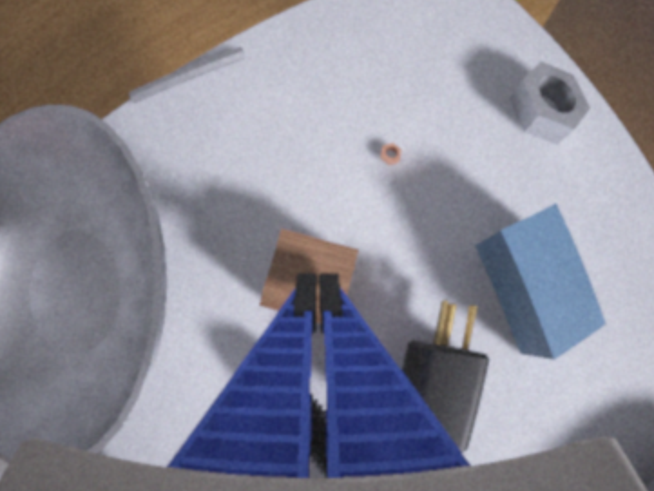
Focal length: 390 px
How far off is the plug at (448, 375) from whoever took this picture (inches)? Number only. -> 5.3
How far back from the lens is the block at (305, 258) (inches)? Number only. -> 5.9
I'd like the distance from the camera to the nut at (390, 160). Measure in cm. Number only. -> 18.4
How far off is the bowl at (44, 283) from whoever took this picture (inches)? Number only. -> 7.0
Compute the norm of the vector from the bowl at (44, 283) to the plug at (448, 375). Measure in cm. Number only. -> 21.2
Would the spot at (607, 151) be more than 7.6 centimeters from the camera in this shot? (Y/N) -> Y
